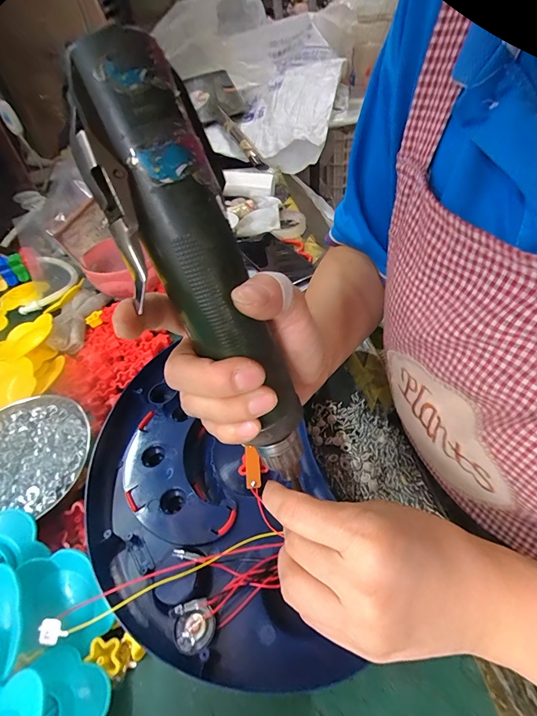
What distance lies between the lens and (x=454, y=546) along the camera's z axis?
17.1cm

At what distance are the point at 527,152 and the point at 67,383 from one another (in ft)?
1.46

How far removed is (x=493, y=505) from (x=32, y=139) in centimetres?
154.8

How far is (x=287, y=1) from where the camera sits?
1597mm

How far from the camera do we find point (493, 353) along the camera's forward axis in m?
0.18

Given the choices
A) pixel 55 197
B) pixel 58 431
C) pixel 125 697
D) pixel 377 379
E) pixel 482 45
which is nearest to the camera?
pixel 482 45

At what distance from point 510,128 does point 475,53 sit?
0.126 ft

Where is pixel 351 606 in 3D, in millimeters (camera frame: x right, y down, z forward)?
(37, 110, 154)

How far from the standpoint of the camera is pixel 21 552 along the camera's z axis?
256 mm

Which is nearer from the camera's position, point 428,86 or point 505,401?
point 505,401

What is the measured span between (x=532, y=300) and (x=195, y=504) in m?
0.27

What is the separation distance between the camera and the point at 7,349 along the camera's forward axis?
0.42m

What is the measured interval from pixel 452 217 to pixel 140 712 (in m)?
0.36

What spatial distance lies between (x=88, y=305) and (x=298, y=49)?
1183 millimetres

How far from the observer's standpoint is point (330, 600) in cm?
16.2

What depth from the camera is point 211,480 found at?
31.7 cm

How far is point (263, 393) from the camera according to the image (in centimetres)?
16.6

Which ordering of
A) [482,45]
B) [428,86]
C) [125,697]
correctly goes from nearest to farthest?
[482,45] < [428,86] < [125,697]

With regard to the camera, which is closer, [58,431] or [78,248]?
[58,431]

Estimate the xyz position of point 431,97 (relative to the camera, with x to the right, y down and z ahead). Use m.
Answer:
(0.096, -0.153, 0.203)

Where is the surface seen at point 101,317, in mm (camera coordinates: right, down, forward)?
(-231, -56, 480)

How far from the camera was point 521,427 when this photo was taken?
0.545 feet

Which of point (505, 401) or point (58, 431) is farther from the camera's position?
point (58, 431)
